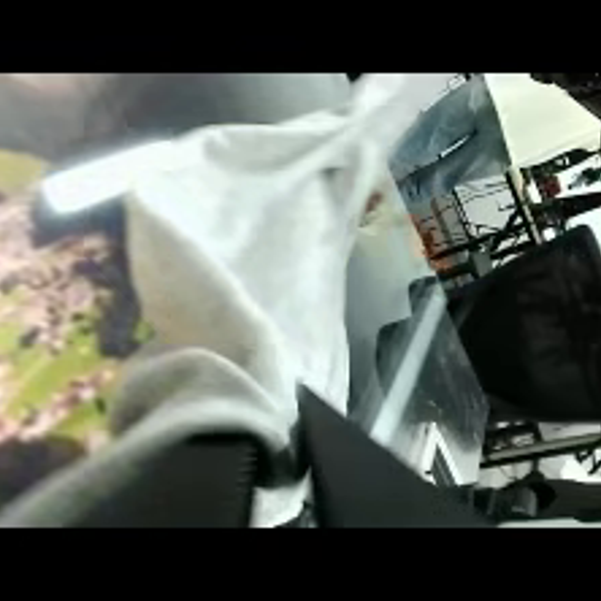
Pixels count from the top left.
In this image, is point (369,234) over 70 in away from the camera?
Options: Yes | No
No
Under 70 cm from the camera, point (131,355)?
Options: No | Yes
Yes
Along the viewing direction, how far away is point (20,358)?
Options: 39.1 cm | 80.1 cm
39.1 cm
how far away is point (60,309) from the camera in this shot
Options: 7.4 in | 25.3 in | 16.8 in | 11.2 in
16.8 in
